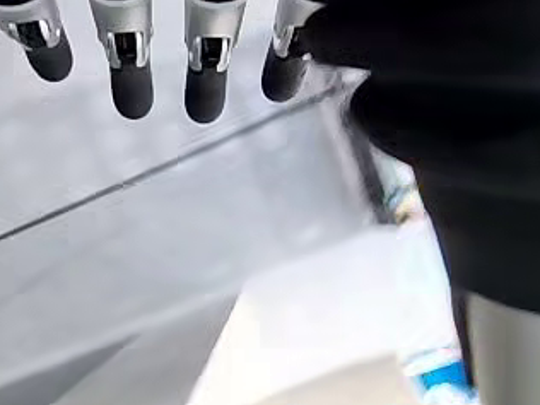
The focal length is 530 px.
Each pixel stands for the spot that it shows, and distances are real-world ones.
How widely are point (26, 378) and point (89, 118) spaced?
1.311 ft

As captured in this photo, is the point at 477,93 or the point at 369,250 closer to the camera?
the point at 477,93

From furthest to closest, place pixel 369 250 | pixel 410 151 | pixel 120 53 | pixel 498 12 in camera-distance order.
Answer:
1. pixel 369 250
2. pixel 120 53
3. pixel 410 151
4. pixel 498 12

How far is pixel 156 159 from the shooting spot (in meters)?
0.760

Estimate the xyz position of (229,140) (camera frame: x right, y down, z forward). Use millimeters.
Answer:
(-58, -88, 758)

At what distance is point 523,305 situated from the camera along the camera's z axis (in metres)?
0.076

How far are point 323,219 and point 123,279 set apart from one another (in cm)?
29.9

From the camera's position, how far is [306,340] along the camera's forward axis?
75.5 centimetres

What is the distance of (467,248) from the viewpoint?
0.261 ft

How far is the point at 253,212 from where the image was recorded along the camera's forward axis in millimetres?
758

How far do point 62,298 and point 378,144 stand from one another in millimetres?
765

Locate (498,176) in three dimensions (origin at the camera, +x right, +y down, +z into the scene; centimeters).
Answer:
(2.6, -0.3, 6.8)

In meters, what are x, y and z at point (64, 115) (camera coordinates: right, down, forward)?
(-0.308, -0.131, 0.760)

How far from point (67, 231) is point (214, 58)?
2.186ft

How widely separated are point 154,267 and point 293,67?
2.058 feet

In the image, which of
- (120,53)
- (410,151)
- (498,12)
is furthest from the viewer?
(120,53)

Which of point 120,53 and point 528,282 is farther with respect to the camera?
point 120,53

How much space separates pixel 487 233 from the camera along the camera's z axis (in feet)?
0.244

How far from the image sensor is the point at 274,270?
0.757 metres

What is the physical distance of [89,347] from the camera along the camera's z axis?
75.9cm

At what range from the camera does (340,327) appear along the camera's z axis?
2.477 feet

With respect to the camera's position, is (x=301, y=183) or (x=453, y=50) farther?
(x=301, y=183)

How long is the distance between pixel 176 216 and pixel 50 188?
19.7 centimetres
